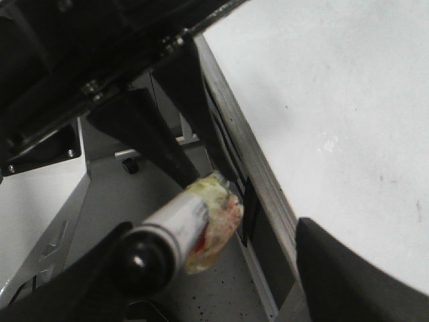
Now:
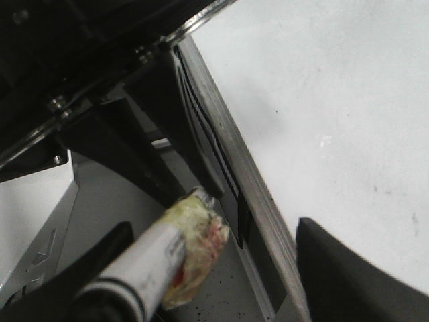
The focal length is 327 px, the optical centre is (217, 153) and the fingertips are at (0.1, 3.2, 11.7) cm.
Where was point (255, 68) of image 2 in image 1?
[266, 65]
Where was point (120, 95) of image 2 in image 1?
[142, 84]
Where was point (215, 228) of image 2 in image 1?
[233, 203]
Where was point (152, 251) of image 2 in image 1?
[182, 211]
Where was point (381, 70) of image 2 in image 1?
[388, 66]
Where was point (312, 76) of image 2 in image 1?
[321, 72]
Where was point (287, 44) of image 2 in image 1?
[297, 43]
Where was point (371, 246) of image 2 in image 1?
[376, 232]
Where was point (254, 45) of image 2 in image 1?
[265, 44]
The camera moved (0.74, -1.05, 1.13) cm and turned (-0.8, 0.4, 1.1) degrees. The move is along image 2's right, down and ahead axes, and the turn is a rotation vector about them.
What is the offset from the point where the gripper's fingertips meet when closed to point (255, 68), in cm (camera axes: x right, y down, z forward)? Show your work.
Match in image 1: (266, 65)
Lens distortion: small
Corrected for the turn = (266, 65) rotated by (0.8, -0.4, -1.1) degrees = (262, 59)
Shift in y = 59 − 68 = -9 px, too small to triangulate
Depth by eye ≈ 29.2 cm
Right of the camera = (x − centre x) × depth / focal length = (255 − 217) × 29.2 / 327 = 3.4 cm
Down from the camera = (y − centre y) × depth / focal length = (68 − 153) × 29.2 / 327 = -7.6 cm
From the fingertips = (right, down, depth) − fingertips = (3.4, -7.6, 29.2) − (0.1, 3.2, 11.7) = (3.3, -10.8, 17.5) cm
Is that point where the fingertips would close? no
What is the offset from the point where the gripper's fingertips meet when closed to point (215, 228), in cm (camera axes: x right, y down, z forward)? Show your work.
Match in image 1: (233, 203)
Lens distortion: small
Corrected for the turn = (233, 203) rotated by (0.8, -0.4, -1.1) degrees = (232, 198)
Shift in y = 198 − 228 = -30 px
Pixels from centre = 198 − 153 = 45 px
Depth = (focal length × move down − pixels from centre × move ahead) / shift = (327 × (-1.05) − 45 × 1.13) / (-30) = (-343.35 − 50.85) / (-30) = -394.2 / (-30) = 13.1 cm
Right of the camera = (x − centre x) × depth / focal length = (215 − 217) × 13.1 / 327 = -0.1 cm
Down from the camera = (y − centre y) × depth / focal length = (228 − 153) × 13.1 / 327 = 3.0 cm
From the fingertips = (right, down, depth) − fingertips = (-0.1, 3.0, 13.1) − (0.1, 3.2, 11.7) = (-0.2, -0.2, 1.4) cm
Is that point where the fingertips would close? maybe
